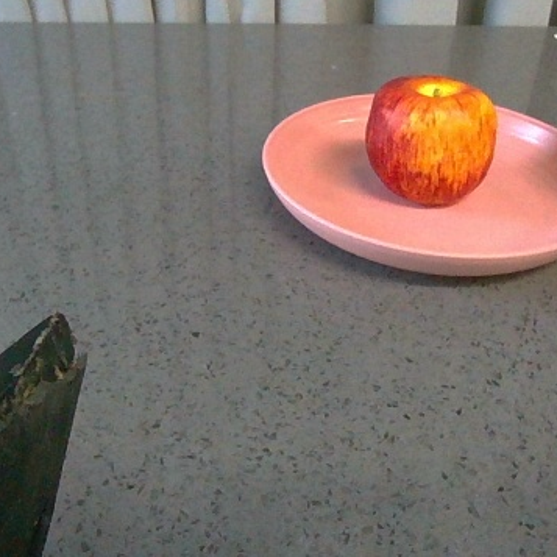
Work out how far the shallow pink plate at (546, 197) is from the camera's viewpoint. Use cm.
36cm
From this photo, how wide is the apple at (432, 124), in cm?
7cm
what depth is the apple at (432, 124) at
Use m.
0.32m
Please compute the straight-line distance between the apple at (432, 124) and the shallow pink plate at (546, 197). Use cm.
9cm
